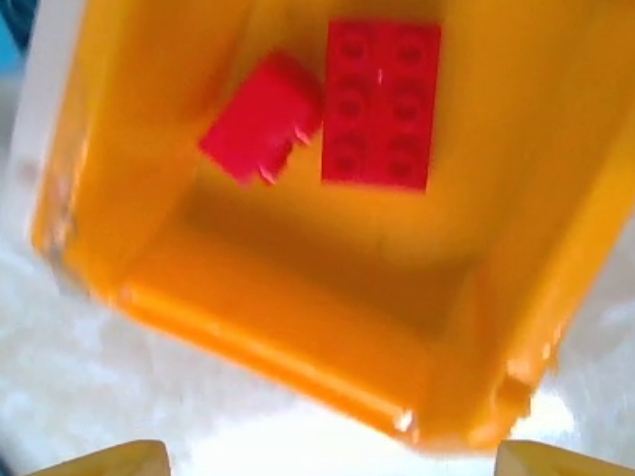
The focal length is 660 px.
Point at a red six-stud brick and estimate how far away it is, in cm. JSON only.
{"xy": [382, 102], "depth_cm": 18.5}
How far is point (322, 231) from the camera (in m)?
0.222
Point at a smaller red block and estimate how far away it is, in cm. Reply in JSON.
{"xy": [262, 116], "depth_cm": 18.2}
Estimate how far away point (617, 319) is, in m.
0.212
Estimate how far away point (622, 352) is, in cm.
21.5
